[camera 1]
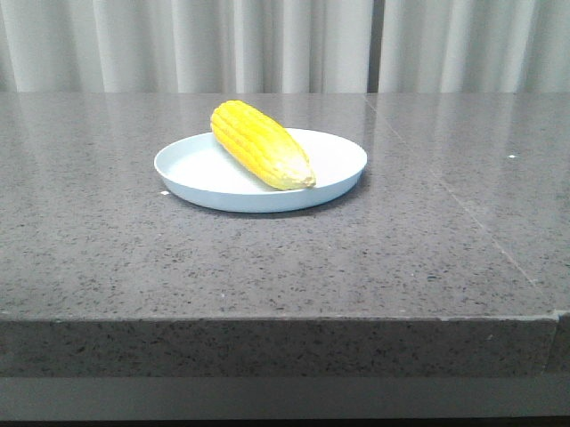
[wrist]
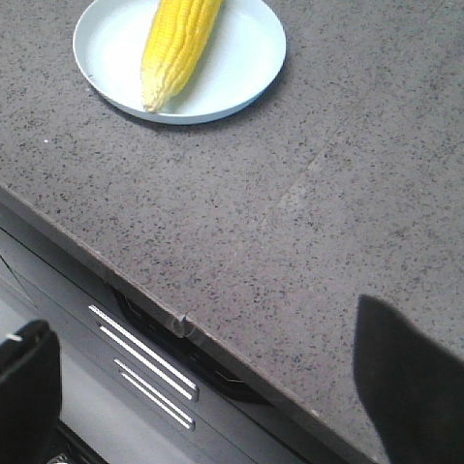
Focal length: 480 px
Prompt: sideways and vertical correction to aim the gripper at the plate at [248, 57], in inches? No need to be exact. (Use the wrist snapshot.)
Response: 1in right, 2in up.

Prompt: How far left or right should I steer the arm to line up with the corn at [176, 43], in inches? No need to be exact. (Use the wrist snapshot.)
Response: 1in left.

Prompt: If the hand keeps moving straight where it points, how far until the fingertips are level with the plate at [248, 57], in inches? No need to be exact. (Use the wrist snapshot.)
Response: 14in.

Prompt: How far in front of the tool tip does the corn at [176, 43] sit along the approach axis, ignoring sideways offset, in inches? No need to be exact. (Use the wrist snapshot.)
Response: 12in.

